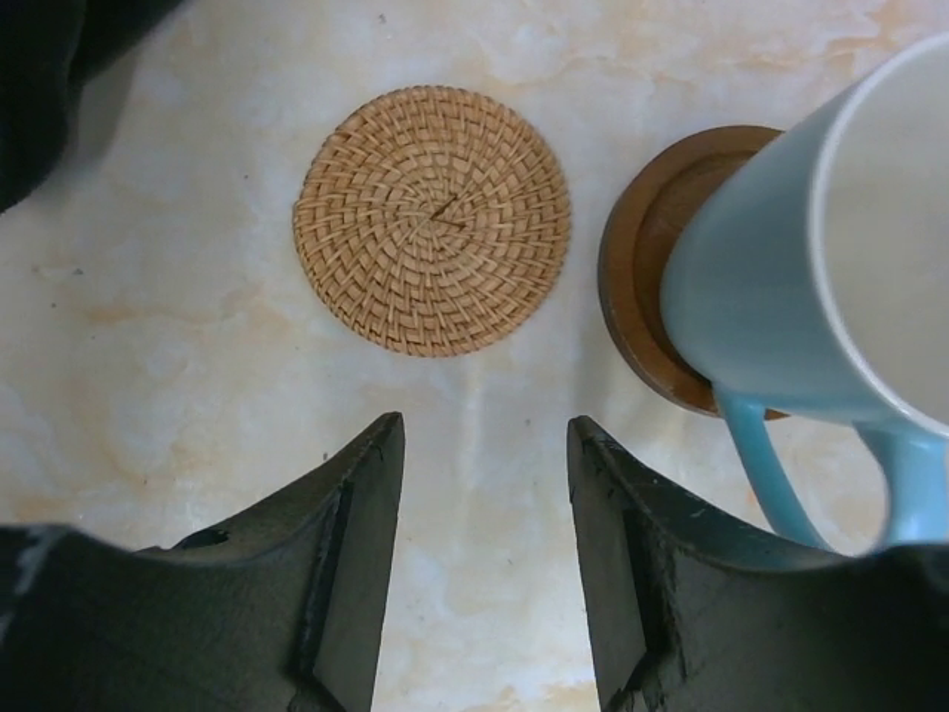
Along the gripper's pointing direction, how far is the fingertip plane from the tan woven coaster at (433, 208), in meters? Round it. Estimated 0.09 meters.
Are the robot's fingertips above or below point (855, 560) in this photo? In the photo, the robot's fingertips are above point (855, 560).
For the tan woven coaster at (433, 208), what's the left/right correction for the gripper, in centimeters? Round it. That's 2 centimeters left.
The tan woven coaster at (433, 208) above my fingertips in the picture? Yes.
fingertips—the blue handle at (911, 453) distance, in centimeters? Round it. 9 centimeters in a straight line.
